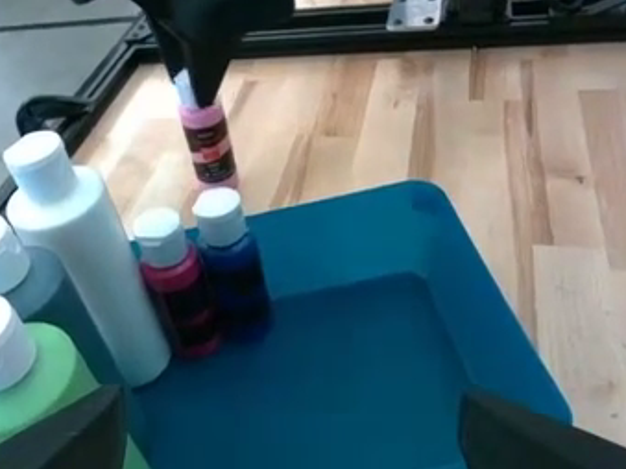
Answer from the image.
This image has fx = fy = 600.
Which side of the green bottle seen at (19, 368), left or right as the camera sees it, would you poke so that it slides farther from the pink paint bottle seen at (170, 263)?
right
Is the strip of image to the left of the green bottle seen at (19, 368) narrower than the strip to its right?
yes
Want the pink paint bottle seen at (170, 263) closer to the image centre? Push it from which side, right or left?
left
